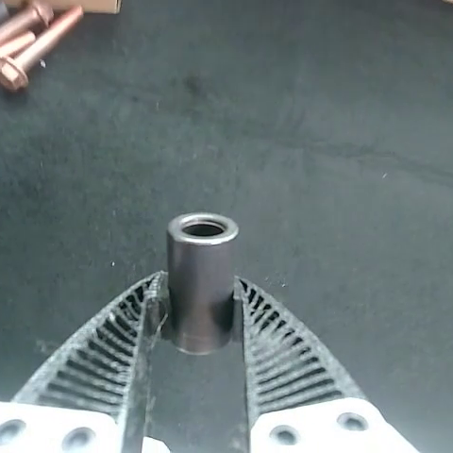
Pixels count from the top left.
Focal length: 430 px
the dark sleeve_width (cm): 2
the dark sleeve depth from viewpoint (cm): 12
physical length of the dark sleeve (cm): 4
